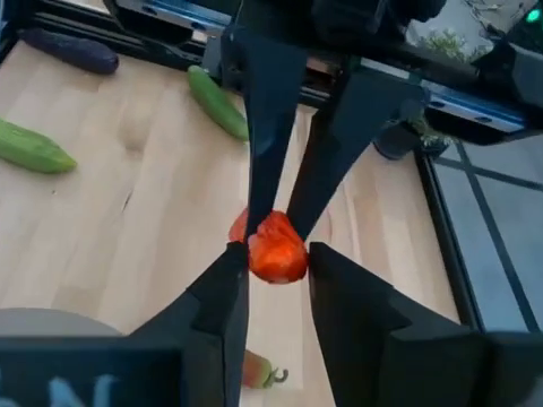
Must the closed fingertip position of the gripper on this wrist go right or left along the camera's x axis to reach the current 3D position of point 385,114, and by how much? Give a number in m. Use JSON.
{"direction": "right", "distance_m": 0.041}

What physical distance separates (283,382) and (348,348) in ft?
1.20

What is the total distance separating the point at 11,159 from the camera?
417 mm

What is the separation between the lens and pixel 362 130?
141 millimetres

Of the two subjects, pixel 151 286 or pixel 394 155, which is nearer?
pixel 151 286

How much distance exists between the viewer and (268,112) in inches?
5.52

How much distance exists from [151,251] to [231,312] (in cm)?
39.4

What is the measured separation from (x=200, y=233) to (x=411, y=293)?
1.012ft

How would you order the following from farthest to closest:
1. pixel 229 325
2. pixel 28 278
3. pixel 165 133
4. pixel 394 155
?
1. pixel 394 155
2. pixel 165 133
3. pixel 28 278
4. pixel 229 325

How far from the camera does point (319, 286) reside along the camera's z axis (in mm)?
97

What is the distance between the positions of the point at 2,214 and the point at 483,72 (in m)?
0.47

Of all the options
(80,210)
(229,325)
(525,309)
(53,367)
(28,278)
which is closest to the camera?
(53,367)

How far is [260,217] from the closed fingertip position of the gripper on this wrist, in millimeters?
43

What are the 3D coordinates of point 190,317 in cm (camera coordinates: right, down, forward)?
(-1.4, 2.0, 6.3)

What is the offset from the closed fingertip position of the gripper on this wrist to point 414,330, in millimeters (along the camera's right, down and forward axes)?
(22, 3, -48)

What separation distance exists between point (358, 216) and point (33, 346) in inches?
22.52

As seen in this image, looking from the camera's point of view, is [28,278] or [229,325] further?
[28,278]

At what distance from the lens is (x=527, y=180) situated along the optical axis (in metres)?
2.50

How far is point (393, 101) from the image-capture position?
14.0cm

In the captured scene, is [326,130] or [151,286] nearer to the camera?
[326,130]

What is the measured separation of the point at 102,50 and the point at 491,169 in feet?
8.28

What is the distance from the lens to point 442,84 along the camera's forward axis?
0.496ft

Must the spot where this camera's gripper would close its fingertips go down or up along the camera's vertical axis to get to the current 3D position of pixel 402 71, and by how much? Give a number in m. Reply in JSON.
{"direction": "up", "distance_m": 0.068}

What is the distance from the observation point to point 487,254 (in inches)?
77.58

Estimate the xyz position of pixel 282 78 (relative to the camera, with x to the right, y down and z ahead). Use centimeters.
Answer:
(0.4, -4.7, 13.7)

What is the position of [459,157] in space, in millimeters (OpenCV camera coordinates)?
(1184, -290, 2399)

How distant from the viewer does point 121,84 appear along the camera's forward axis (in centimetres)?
56.9
